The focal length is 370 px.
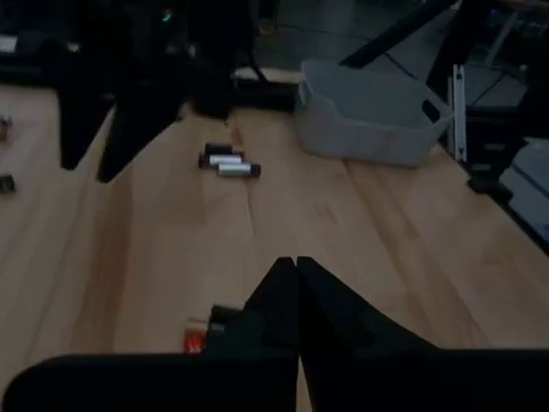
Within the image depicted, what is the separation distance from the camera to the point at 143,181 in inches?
15.28

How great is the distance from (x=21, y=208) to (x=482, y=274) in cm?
44.5

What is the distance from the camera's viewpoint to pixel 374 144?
48.5cm

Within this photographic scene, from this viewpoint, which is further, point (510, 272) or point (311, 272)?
point (510, 272)

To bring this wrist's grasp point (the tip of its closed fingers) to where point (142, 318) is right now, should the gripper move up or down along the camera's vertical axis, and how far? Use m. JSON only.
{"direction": "down", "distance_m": 0.062}

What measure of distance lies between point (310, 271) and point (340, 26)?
472.0 centimetres

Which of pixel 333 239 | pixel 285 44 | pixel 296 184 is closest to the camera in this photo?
pixel 333 239

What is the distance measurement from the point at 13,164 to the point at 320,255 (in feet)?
1.069

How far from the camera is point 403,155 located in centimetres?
50.0

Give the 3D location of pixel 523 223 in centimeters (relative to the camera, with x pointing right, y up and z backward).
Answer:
(30.9, -2.2, -46.6)

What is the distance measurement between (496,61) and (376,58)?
423.2 cm

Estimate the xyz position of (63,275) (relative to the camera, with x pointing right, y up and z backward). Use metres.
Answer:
(-0.164, -0.054, -0.281)

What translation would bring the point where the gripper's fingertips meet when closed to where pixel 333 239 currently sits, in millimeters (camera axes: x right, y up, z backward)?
(52, -14, -264)

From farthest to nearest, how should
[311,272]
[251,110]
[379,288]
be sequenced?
[251,110] > [379,288] > [311,272]

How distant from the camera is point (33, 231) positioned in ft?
1.010

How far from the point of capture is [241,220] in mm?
369

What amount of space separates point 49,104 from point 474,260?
54.4 cm

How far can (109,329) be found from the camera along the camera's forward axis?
25.4 cm

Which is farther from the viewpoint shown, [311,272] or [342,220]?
[342,220]

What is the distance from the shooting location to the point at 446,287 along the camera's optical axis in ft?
1.151

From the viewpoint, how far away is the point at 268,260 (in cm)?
33.4

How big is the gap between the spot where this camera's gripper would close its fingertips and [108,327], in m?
0.202

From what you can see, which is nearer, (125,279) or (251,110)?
(125,279)

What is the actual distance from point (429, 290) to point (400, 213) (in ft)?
0.364

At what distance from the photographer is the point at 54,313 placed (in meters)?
0.255

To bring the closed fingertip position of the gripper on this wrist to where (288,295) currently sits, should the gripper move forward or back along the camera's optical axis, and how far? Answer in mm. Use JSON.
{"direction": "back", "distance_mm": 31}

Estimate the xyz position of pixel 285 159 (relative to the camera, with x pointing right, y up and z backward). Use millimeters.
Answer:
(14, 59, -476)
